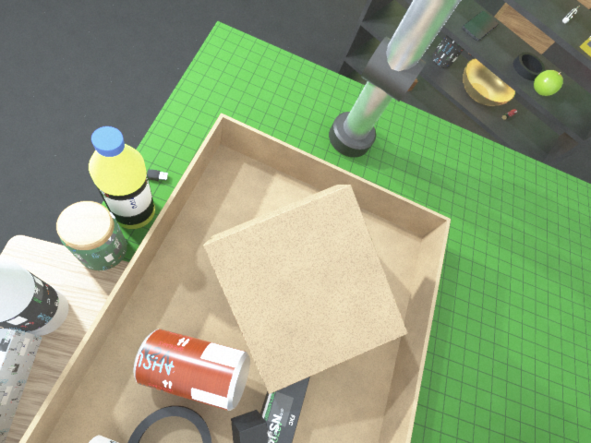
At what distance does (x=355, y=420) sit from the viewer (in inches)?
20.23

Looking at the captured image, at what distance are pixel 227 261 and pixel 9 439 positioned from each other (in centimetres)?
31.9

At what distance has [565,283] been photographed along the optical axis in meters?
0.699

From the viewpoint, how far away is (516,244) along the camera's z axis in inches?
27.87

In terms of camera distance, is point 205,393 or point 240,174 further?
point 240,174

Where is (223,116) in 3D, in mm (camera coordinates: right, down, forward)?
(-111, -161, 570)

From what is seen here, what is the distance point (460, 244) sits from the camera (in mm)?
676

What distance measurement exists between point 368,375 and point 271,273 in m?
0.245

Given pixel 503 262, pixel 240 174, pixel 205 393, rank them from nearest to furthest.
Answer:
pixel 205 393 → pixel 240 174 → pixel 503 262

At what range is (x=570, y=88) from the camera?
1.217 metres

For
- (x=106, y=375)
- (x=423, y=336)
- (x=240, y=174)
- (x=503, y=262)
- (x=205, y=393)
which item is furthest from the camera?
(x=503, y=262)

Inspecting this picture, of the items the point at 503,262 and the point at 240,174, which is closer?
the point at 240,174

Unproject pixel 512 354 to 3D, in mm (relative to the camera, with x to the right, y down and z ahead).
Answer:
(358, 220, 614)

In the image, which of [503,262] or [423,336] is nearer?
[423,336]

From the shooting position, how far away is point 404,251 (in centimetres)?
63.9

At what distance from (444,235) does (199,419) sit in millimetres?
433

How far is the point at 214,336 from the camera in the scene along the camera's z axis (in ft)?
1.681

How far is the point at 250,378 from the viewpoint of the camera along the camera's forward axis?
502 mm

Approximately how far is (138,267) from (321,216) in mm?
248

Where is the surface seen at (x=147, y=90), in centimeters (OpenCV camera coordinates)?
(-57.6, -50.8, 144.4)

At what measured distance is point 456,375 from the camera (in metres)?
0.577

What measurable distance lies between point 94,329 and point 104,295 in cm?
9.1

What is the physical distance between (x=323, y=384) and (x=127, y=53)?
1501 mm
